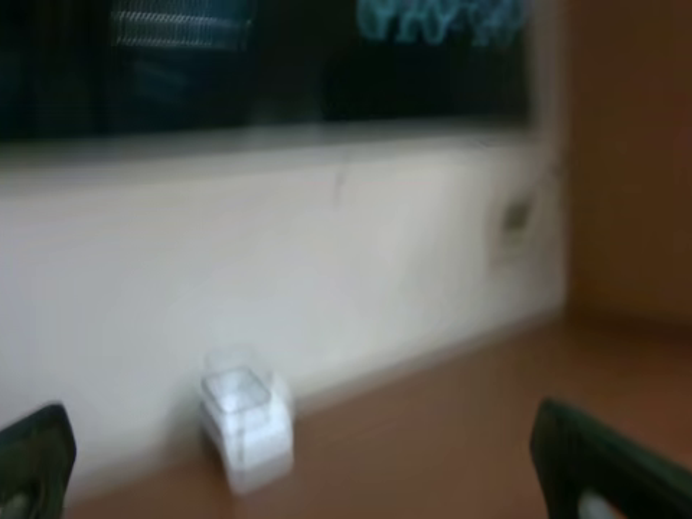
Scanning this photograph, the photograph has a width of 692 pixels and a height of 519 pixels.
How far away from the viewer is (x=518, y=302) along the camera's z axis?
40.73 inches

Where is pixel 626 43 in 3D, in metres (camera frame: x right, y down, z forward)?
(0.546, -0.423, 0.960)

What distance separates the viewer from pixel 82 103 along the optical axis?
53.4 cm

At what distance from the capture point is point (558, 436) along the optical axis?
0.293ft

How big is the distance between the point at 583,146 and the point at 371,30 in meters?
0.571

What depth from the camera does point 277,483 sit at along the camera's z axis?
50.4 cm

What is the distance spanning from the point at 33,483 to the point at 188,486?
1.629ft

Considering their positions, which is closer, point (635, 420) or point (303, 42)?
point (635, 420)

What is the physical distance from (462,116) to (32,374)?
2.651 feet

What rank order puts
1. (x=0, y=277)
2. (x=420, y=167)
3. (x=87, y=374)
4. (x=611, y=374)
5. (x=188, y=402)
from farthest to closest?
(x=420, y=167) > (x=611, y=374) > (x=188, y=402) > (x=87, y=374) > (x=0, y=277)

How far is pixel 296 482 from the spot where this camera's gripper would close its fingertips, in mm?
463

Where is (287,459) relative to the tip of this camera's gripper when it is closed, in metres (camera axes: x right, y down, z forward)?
(-0.061, 0.203, 0.455)

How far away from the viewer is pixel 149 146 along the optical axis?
0.582 metres

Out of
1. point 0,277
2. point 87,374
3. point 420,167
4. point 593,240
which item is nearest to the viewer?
point 0,277

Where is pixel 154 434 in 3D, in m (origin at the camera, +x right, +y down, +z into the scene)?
(-0.266, 0.243, 0.627)

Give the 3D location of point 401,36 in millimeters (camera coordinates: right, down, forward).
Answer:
(92, -376, 798)

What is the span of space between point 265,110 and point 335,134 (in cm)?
12.3

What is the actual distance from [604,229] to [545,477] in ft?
3.572

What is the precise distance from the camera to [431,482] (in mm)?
492

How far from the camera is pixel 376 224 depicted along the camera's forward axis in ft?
2.650

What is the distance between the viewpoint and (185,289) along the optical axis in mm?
634

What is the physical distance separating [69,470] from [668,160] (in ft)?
3.596

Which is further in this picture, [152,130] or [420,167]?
[420,167]

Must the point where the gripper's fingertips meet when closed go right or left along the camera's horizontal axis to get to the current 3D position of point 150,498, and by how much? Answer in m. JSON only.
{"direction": "left", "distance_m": 0.204}

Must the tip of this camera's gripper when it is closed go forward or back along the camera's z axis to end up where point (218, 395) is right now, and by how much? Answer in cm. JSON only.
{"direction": "forward", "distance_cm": 47.4}

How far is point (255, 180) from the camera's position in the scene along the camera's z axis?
0.679 metres

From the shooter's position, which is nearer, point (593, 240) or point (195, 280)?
point (195, 280)
